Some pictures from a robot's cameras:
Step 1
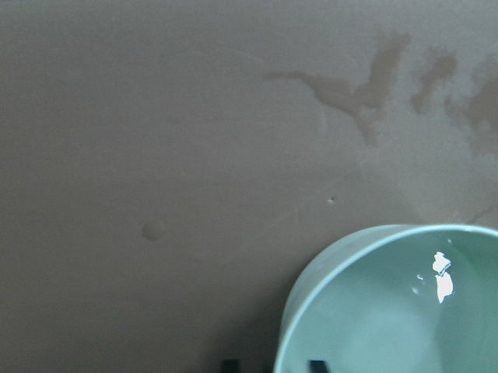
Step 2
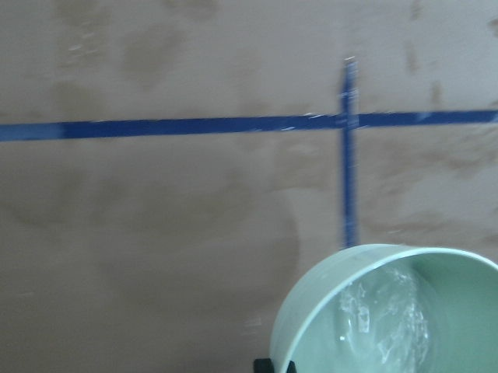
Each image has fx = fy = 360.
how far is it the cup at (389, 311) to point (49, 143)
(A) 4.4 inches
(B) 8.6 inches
(B) 8.6 inches
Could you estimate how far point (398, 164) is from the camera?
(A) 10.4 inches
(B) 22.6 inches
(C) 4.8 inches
(A) 10.4 inches
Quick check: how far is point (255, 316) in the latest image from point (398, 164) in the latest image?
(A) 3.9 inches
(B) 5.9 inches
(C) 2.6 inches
(B) 5.9 inches
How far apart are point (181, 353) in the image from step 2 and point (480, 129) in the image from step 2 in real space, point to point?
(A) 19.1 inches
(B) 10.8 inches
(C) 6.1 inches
(B) 10.8 inches
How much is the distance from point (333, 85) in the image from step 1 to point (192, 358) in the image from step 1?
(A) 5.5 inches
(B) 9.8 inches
(A) 5.5 inches
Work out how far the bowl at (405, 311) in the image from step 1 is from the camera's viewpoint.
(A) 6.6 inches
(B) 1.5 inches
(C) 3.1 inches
(A) 6.6 inches
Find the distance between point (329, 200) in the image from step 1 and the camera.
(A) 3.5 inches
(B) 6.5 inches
(B) 6.5 inches
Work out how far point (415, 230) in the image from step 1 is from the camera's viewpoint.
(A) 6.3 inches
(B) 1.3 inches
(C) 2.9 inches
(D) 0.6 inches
(A) 6.3 inches
